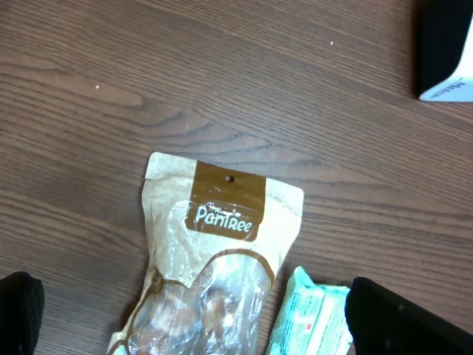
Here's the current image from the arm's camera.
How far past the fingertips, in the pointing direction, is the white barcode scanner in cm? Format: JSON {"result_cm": 23.5}
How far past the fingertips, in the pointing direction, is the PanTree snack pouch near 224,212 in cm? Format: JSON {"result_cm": 17.1}
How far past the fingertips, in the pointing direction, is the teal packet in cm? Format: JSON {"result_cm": 12.7}
